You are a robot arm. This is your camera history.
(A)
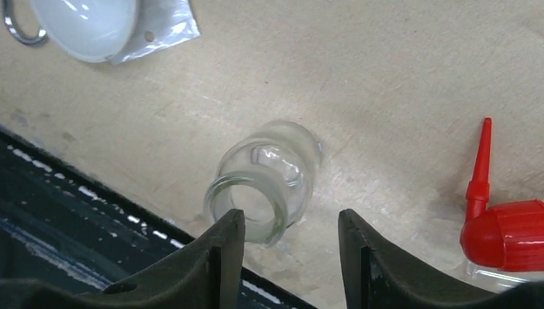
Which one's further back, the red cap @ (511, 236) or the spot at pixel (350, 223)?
the red cap @ (511, 236)
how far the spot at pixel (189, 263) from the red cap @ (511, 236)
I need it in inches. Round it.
6 in
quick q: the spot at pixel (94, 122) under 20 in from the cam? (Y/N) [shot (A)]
Y
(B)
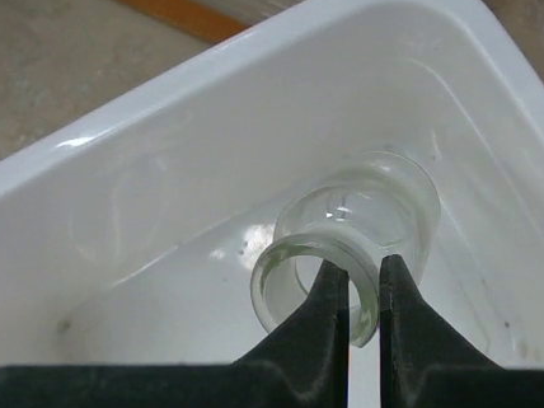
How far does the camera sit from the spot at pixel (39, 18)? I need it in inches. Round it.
17 in
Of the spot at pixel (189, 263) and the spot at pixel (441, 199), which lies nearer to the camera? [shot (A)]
the spot at pixel (189, 263)
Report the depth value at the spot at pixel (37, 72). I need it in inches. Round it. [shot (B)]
17 in
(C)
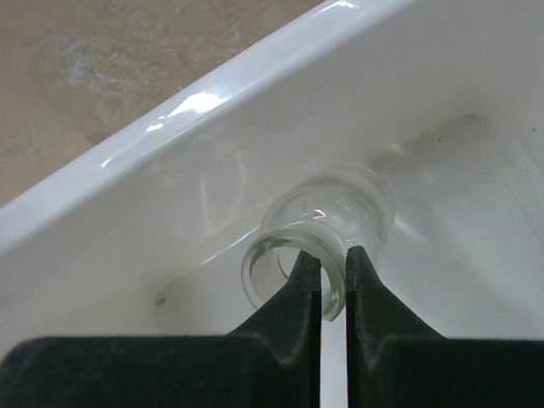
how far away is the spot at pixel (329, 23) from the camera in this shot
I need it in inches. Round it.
5 in
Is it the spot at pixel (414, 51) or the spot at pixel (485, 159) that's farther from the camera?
the spot at pixel (485, 159)
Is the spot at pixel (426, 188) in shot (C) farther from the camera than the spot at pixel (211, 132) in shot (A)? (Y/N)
Y
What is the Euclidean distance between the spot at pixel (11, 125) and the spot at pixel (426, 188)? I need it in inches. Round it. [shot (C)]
12 in
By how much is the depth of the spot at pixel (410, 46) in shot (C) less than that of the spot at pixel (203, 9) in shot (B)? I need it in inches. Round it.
9 in
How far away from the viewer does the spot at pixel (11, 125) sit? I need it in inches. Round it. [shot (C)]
14 in
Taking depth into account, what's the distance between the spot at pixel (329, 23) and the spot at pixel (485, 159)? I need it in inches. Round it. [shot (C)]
7 in
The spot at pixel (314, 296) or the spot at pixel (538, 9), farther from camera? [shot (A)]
the spot at pixel (314, 296)
